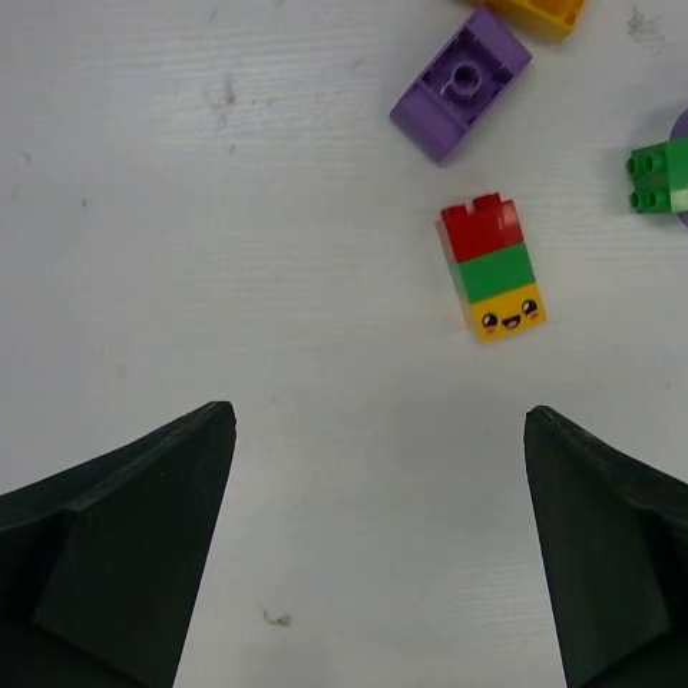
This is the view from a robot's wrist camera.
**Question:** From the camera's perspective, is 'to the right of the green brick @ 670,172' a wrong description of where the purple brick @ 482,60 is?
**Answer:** yes

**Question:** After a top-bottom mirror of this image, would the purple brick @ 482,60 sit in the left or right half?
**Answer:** right

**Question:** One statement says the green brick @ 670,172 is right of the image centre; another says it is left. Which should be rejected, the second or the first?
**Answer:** the second

